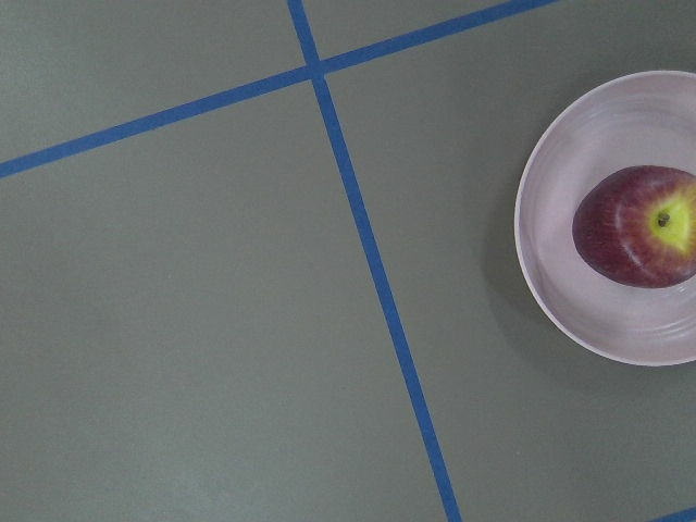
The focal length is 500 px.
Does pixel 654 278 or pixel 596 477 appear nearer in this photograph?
pixel 654 278

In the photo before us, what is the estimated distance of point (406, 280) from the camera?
37.0 cm

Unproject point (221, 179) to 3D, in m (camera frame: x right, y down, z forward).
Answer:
(-0.092, -0.060, 0.366)

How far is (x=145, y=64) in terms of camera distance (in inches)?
14.21

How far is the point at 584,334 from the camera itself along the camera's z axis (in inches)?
13.87

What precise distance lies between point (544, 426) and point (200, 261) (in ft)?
0.927

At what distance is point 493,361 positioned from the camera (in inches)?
14.70

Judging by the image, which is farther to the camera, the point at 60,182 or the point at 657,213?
the point at 60,182

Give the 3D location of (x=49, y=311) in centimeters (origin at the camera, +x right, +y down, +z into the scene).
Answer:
(-22.1, 3.6, 37.2)

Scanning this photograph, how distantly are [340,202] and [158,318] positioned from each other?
0.159 metres

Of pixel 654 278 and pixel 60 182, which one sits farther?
pixel 60 182

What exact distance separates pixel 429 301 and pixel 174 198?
0.200 meters

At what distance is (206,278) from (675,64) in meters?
0.372

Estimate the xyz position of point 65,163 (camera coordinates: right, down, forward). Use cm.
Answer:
(-20.5, -7.2, 36.6)

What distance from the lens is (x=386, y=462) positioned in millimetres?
378

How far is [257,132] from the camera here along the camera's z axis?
36.4 centimetres

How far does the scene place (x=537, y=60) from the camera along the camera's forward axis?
0.360m

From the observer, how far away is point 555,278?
36.1 centimetres

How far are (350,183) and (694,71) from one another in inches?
10.21

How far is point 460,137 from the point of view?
0.363m

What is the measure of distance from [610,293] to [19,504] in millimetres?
468
